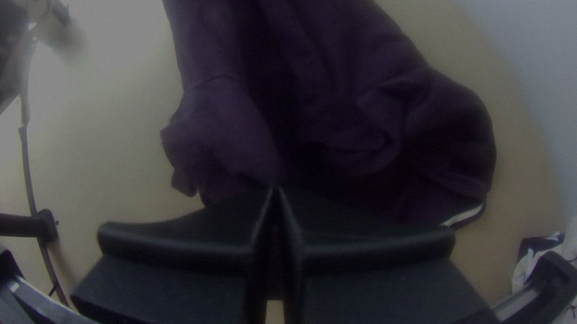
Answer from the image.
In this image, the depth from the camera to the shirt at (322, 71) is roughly 0.22 m.
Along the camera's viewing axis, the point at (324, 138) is 0.22 m out.
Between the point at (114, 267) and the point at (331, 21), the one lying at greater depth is the point at (331, 21).
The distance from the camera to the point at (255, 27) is 0.23 m.
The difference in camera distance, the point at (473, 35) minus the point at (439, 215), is 0.07 m.
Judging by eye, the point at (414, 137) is 0.21 m from the camera.
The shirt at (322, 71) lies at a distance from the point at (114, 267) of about 0.22 m.
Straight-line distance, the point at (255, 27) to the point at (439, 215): 0.28 m.
